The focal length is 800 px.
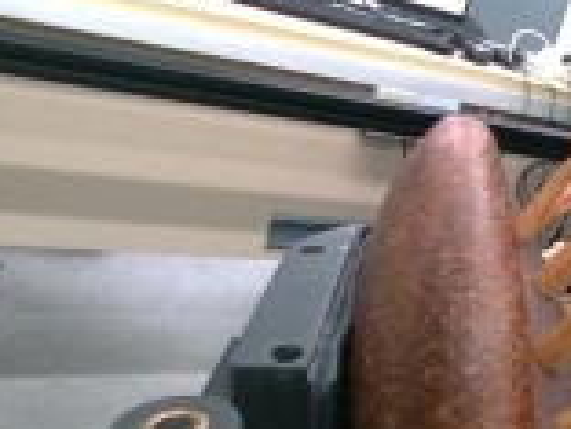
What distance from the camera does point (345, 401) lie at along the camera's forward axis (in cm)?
8.9

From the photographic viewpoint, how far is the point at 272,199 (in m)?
1.42

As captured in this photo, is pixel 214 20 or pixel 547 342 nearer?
pixel 547 342

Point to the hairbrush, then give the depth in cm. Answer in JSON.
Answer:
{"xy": [452, 427], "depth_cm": 7.2}

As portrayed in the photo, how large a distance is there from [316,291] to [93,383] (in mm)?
1530

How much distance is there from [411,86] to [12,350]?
2.959ft

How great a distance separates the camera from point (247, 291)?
2014 mm

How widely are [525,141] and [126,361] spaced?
92.2 cm

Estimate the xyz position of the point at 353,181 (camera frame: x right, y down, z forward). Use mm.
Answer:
(126, -59, 1439)

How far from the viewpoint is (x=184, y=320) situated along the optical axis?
183.2 centimetres

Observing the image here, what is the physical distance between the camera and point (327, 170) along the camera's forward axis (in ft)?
4.64

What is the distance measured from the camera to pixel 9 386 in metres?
1.51

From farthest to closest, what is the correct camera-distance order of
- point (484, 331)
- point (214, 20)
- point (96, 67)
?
1. point (214, 20)
2. point (96, 67)
3. point (484, 331)

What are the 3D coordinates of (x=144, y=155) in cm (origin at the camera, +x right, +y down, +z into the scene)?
(-21.3, -9.1, 132.4)

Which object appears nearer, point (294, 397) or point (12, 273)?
point (294, 397)

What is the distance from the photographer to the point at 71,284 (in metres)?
1.88

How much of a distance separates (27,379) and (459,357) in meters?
1.55

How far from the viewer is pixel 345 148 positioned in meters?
1.40
